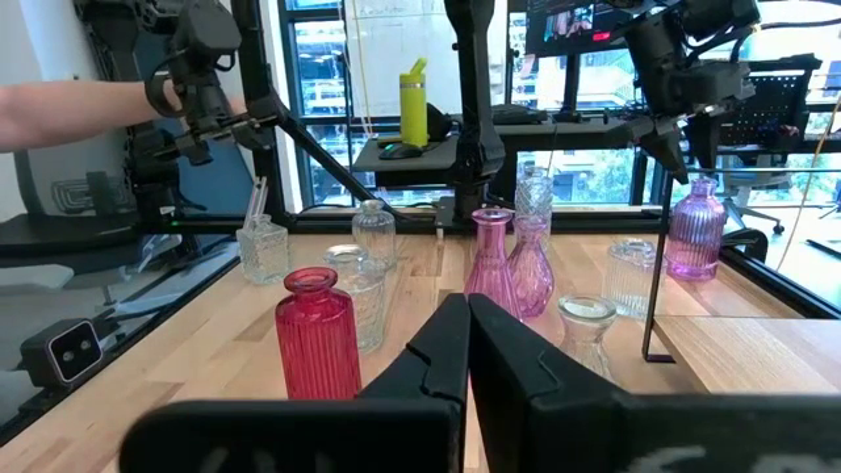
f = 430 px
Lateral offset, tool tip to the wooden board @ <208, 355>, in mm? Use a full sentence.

The lateral move that lines the hand up with the wooden board @ <208, 355> is 237 mm to the left.

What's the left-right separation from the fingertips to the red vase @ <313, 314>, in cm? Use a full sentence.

Laterally, the red vase @ <313, 314> lies away from the gripper tips by 8.6 cm to the left.

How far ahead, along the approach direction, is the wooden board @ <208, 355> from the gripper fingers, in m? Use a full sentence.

The wooden board @ <208, 355> lies ahead of the gripper tips, along the gripper axis, by 0.265 m.

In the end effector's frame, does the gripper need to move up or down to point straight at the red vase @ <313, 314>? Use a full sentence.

In the gripper's own frame, the vertical direction toward the red vase @ <313, 314> is down.

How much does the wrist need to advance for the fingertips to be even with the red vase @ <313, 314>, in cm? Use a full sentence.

Along the tool axis, the red vase @ <313, 314> sits beyond the tool tip by 14.3 cm.

